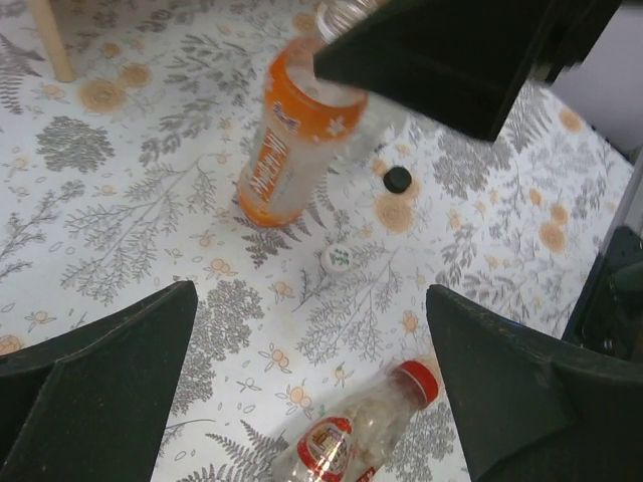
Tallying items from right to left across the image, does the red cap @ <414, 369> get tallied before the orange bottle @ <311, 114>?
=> yes
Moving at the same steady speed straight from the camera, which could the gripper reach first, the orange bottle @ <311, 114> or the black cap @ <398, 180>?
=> the orange bottle
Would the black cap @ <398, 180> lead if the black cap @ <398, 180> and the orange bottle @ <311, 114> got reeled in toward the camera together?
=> no
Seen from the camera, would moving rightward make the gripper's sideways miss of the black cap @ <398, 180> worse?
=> no
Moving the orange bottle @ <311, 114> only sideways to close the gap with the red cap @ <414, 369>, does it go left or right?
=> right
